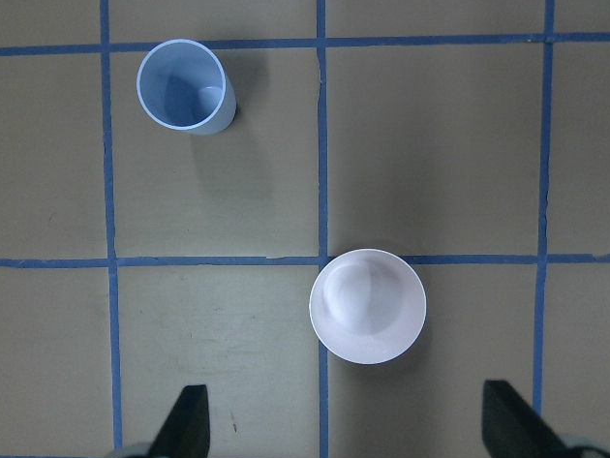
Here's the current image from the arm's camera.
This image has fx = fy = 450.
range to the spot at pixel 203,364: 20.4 inches.
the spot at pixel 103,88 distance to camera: 20.0 inches.
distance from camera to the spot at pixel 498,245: 19.5 inches.
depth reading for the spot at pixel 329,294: 19.9 inches.
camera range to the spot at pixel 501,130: 19.3 inches.
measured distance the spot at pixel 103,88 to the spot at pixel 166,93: 4.2 inches.
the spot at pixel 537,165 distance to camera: 19.3 inches.
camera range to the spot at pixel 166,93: 17.8 inches.
